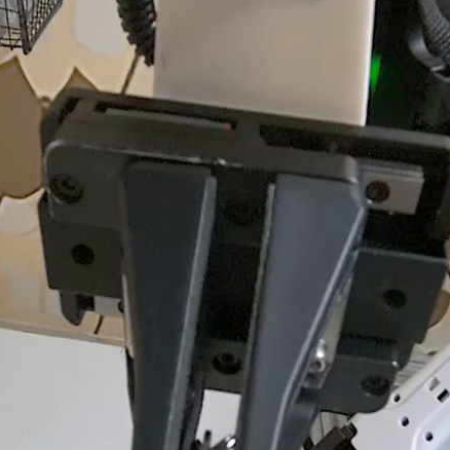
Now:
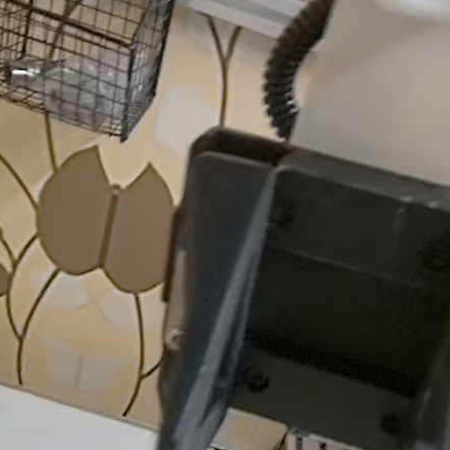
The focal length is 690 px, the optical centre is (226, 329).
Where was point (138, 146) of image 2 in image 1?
[58, 51]
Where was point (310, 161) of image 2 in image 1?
moved
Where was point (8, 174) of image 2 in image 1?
out of view
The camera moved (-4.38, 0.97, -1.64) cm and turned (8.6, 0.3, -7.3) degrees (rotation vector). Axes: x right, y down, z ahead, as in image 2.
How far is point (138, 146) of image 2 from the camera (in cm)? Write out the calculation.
Match in image 1: (58, 51)
Lens distortion: small, but non-square pixels can throw off triangulation
Depth by eye ≈ 67.7 cm
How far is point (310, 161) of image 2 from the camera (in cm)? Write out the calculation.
Match in image 1: it moved, so can't triangulate
Depth by eye ≈ 17.3 cm
